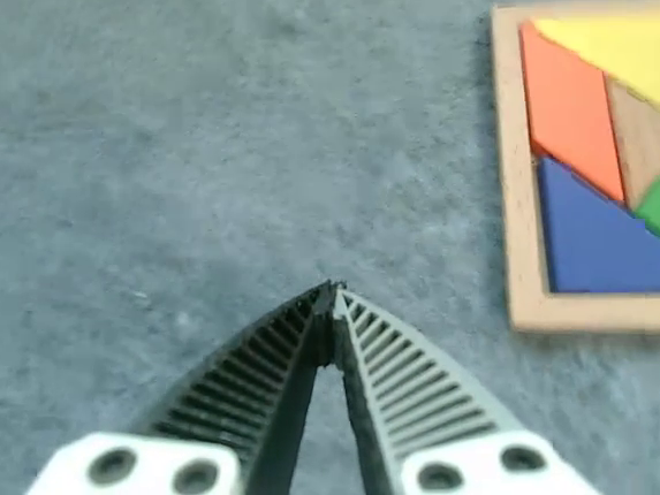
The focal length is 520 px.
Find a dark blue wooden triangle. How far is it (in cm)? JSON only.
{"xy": [601, 250], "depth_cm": 16.0}
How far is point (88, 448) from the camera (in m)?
0.074
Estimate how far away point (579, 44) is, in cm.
18.4
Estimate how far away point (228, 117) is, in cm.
20.7
